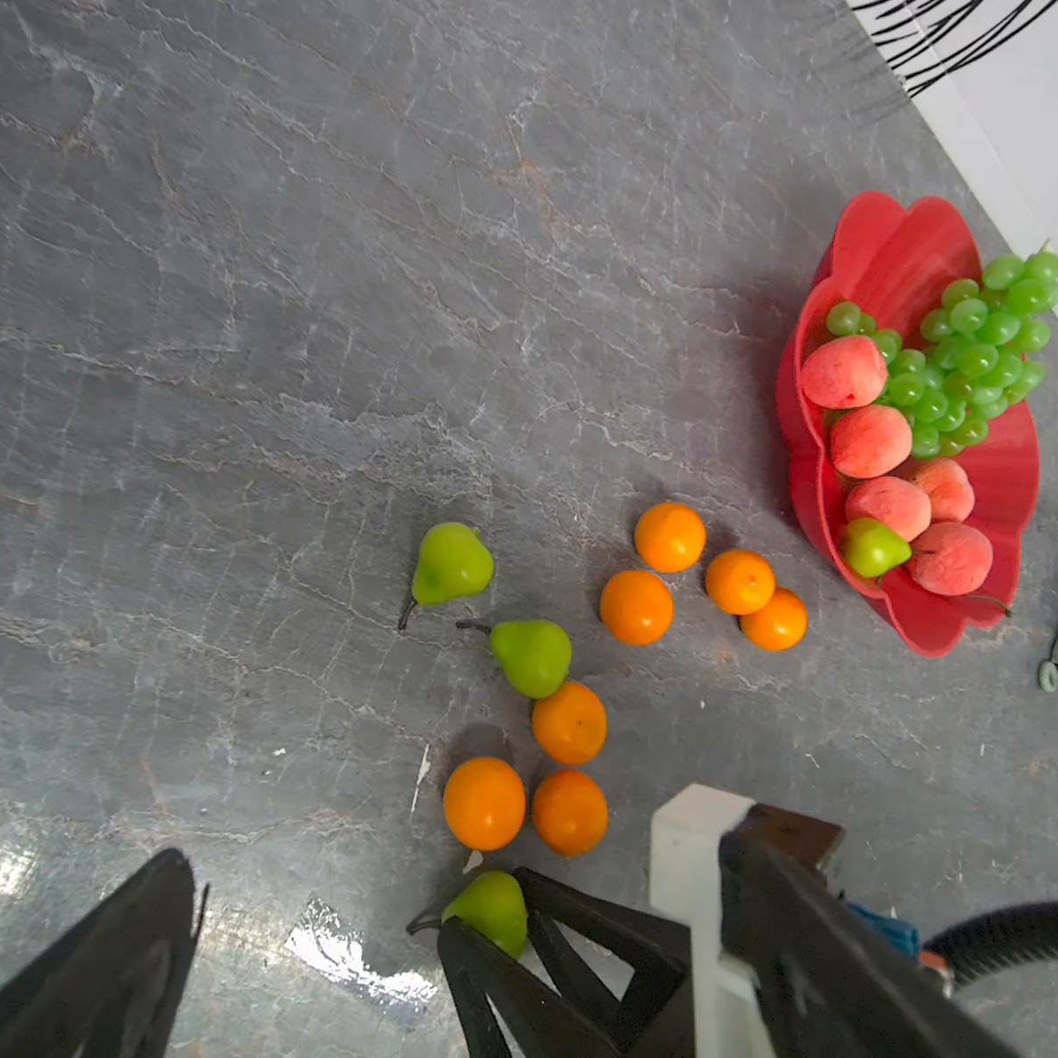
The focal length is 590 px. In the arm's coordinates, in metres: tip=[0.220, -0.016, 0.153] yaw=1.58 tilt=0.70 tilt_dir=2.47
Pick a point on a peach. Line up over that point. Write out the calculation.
Peach: at (868, 435)
Where the gripper would land: (290, 699)
Error right in the picture ≈ 0.320 m
Error up in the picture ≈ 0.117 m
Picture right, in the arm's axes = (cos(yaw), sin(yaw)) = (cos(1.58), sin(1.58)) = (-0.009, 1.000)
Picture up, in the arm's axes = (-sin(yaw), cos(yaw)) = (-1.000, -0.009)
Move = error right × picture right + error up × picture up = 0.320 × (-0.009, 1.000) + 0.117 × (-1.000, -0.009) = (-0.120, 0.319) m
Goal = tip + move = (0.220, -0.016) + (-0.120, 0.319) = (0.100, 0.303) m
Distance to move = √((-0.120)² + 0.319²) = 0.341 m
Lined up already (within 0.02 m)? 0.341 ≥ 0.02, so no
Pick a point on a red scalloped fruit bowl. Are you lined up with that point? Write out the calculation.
Red scalloped fruit bowl: at (903, 251)
Where the gripper would land: (290, 699)
Error right in the picture ≈ 0.367 m
Error up in the picture ≈ 0.232 m
Picture right, in the arm's axes = (cos(yaw), sin(yaw)) = (cos(1.58), sin(1.58)) = (-0.009, 1.000)
Picture up, in the arm's axes = (-sin(yaw), cos(yaw)) = (-1.000, -0.009)
Move = error right × picture right + error up × picture up = 0.367 × (-0.009, 1.000) + 0.232 × (-1.000, -0.009) = (-0.235, 0.365) m
Goal = tip + move = (0.220, -0.016) + (-0.235, 0.365) = (-0.015, 0.349) m
Distance to move = √((-0.235)² + 0.365²) = 0.434 m
Lined up (within 0.02 m)? 0.434 ≥ 0.02, so no
